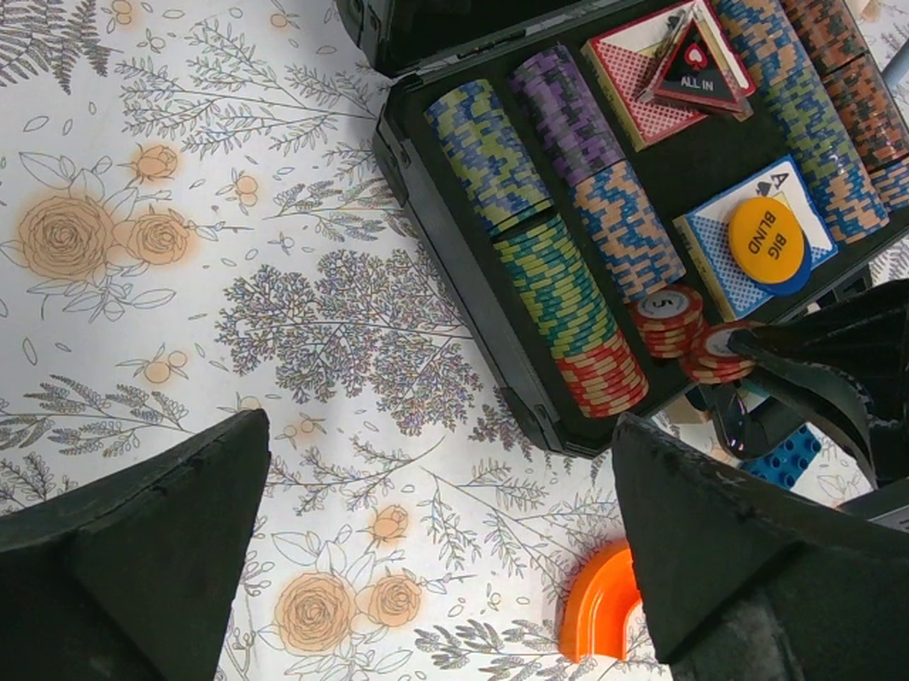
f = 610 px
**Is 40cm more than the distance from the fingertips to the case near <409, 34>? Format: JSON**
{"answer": true}

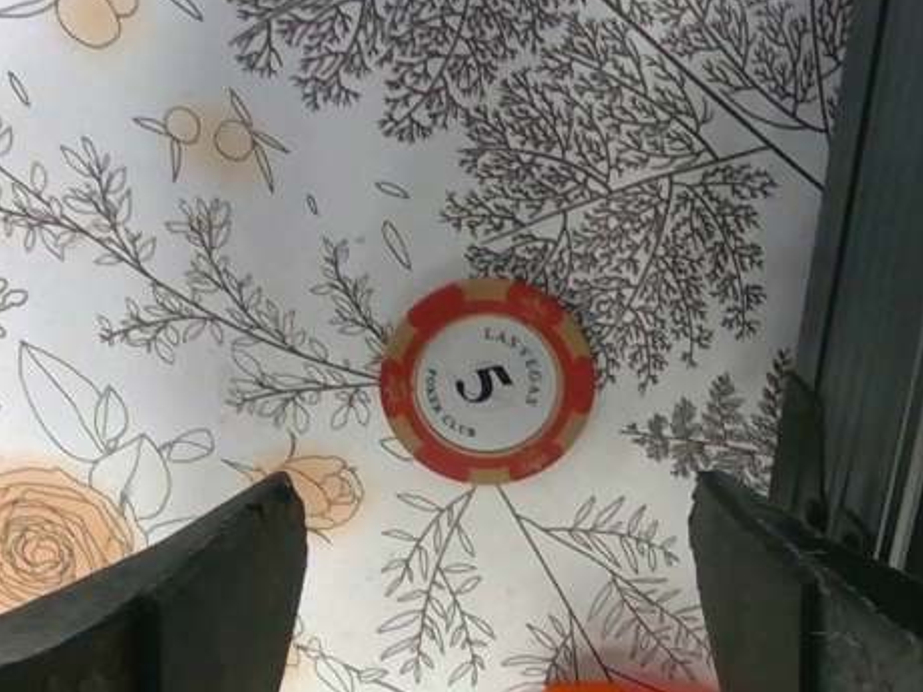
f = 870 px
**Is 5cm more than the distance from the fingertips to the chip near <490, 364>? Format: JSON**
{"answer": true}

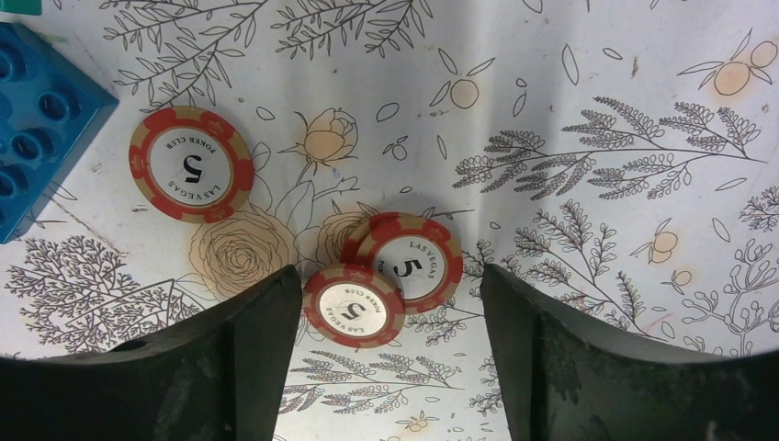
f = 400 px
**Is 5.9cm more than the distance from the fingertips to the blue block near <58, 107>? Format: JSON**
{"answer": false}

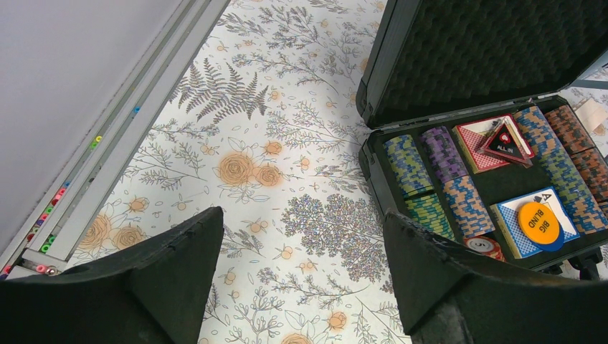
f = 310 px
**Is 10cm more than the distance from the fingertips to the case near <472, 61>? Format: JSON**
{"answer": false}

